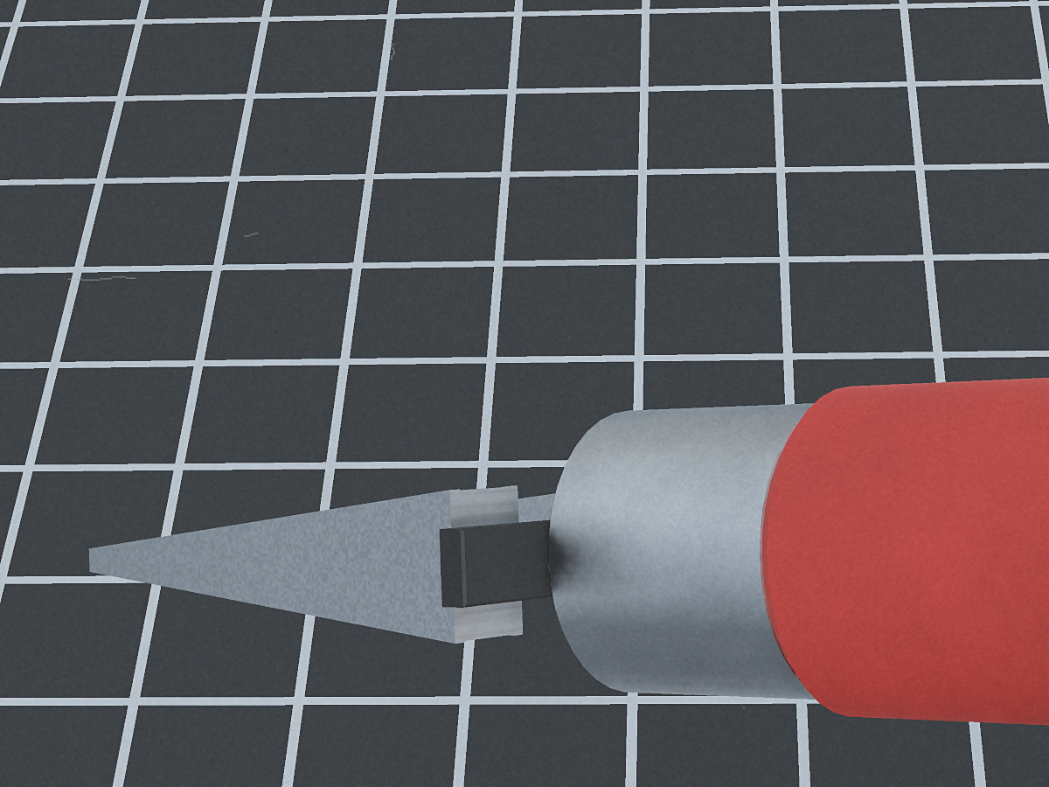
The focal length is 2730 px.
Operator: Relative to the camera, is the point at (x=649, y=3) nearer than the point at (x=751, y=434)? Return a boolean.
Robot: False
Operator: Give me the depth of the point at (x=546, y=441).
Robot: 93.6 cm.
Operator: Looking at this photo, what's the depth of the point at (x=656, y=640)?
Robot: 51.3 cm.
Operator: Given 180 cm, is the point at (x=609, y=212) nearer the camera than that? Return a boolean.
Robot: True
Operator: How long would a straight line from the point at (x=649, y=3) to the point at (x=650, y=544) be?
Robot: 64.2 cm.
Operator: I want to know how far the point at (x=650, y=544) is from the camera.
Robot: 50.8 cm.
